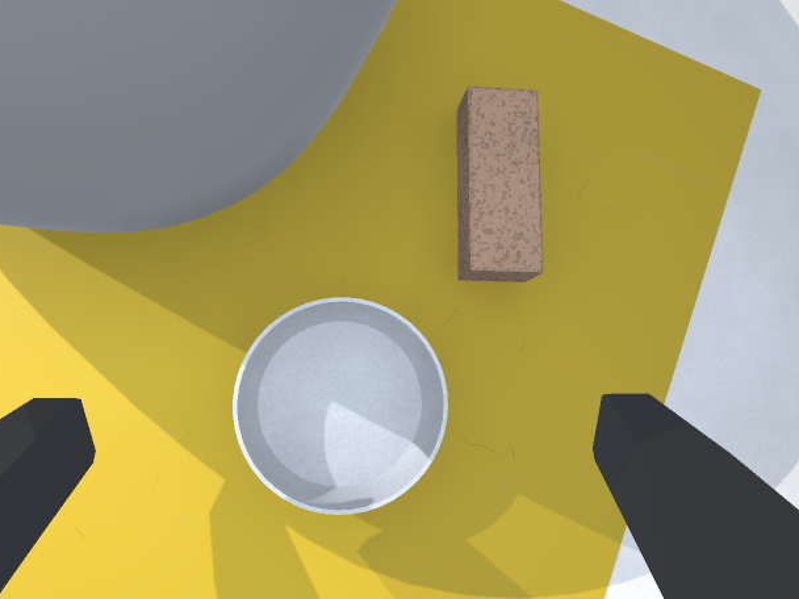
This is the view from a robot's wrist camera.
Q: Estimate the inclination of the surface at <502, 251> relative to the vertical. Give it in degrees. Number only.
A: 90
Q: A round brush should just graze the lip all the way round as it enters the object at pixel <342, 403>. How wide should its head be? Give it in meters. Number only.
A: 0.05
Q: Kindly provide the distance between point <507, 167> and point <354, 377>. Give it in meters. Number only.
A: 0.07
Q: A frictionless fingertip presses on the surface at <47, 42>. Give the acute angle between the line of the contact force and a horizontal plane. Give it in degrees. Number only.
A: 5
